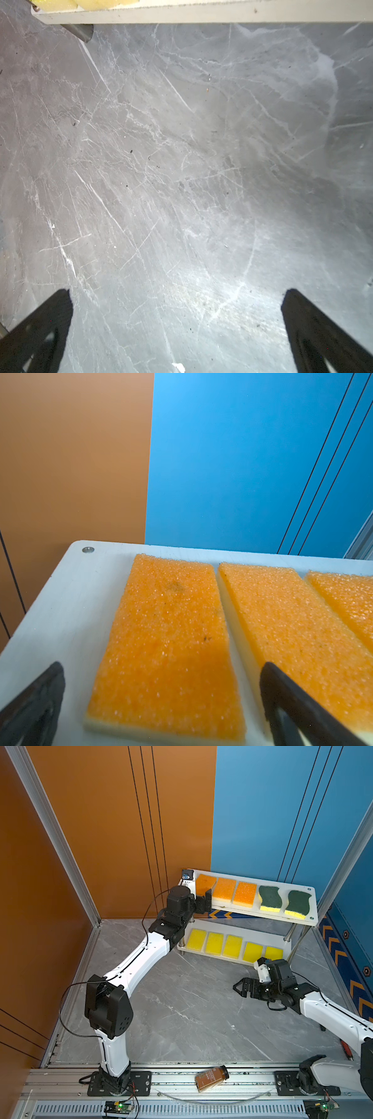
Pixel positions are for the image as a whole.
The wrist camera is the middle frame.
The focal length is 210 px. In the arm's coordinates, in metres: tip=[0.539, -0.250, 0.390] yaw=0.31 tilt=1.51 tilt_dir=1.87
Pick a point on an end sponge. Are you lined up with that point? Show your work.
End sponge: pixel (163, 631)
Going straight down, the gripper lands at: (160, 682)
Gap right in the picture ≈ 0.001 m
Gap up in the picture ≈ 0.026 m
Picture right, in the arm's axes = (cos(yaw), sin(yaw)) = (cos(0.31), sin(0.31)) = (0.952, 0.305)
Picture up, in the arm's axes = (-sin(yaw), cos(yaw)) = (-0.305, 0.952)
Move = gap right × picture right + gap up × picture up = 0.001 × (0.952, 0.305) + 0.026 × (-0.305, 0.952) = (-0.007, 0.025) m
Goal = tip + move = (0.539, -0.250) + (-0.007, 0.025) = (0.532, -0.225) m
Length of the move = √((-0.007)² + 0.025²) = 0.026 m
Lined up (within 0.02 m)? 0.026 ≥ 0.02, so no
